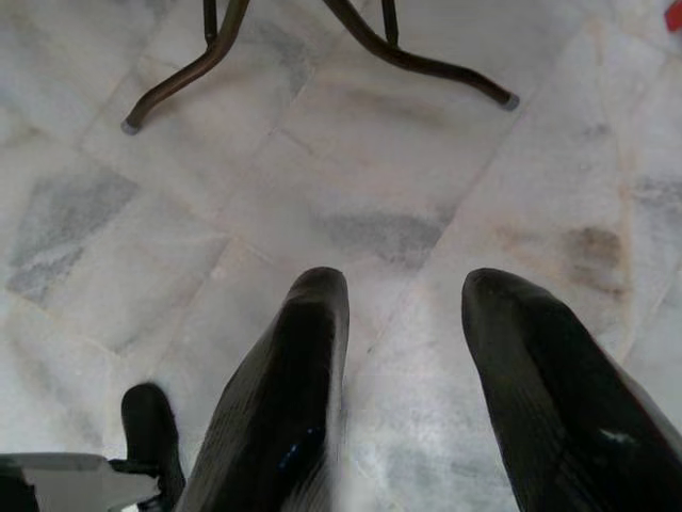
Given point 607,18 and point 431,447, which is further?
point 607,18

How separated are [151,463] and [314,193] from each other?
0.452 metres

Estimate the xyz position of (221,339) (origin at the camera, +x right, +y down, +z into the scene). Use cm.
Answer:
(-18.7, 13.2, 65.9)

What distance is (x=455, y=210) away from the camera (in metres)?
0.679

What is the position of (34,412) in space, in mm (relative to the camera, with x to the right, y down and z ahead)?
(-471, 242, 654)

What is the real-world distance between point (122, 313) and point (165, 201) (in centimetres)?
18.9

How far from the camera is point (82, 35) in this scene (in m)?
0.798

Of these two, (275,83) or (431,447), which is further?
(275,83)

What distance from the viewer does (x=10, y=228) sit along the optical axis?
0.708m

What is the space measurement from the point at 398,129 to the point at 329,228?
198 mm

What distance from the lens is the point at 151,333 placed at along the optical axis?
0.665 meters

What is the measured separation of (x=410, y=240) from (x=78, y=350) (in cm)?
54.4

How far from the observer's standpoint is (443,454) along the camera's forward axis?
2.043 feet

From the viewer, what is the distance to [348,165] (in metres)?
0.697

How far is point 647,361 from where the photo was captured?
0.640 m

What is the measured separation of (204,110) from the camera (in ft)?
2.385

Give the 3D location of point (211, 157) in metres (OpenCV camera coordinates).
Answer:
(-0.218, -0.158, 0.710)

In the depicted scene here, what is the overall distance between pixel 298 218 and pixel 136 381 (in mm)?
350

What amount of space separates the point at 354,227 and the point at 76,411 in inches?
19.97

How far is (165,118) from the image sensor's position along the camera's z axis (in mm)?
729

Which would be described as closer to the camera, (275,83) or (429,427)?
(429,427)
